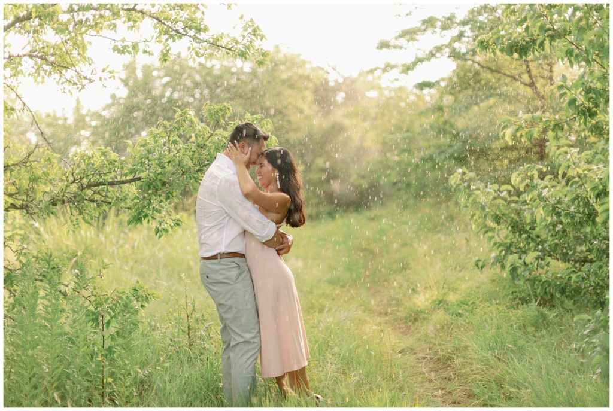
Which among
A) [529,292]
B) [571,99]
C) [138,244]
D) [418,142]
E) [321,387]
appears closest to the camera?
[571,99]

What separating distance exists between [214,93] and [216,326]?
34.2 feet

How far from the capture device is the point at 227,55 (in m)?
5.63

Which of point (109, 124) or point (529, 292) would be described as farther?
point (109, 124)

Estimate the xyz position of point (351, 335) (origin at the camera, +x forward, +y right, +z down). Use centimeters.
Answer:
(605, 50, 144)

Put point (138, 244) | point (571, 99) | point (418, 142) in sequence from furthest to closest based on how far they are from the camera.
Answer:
point (418, 142) > point (138, 244) > point (571, 99)

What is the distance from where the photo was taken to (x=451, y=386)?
5.20 m

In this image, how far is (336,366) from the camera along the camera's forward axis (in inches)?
205

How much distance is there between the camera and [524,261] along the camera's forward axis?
5.86m

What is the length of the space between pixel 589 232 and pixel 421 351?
2.18m

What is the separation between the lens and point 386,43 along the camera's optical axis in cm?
1148

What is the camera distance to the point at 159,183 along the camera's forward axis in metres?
4.88

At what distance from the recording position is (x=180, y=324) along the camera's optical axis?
19.8 ft

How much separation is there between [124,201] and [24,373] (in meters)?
1.78

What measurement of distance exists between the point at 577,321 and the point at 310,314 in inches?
127

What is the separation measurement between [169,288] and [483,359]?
15.4 ft

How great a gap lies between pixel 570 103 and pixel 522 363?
94.4 inches

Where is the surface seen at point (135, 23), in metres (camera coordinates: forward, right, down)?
(5.19, -1.62, -1.72)

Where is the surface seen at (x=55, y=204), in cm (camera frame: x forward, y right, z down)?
(497, -227, -1)

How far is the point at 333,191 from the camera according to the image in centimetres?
1853

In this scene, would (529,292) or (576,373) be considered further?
(529,292)

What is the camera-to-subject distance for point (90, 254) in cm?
862
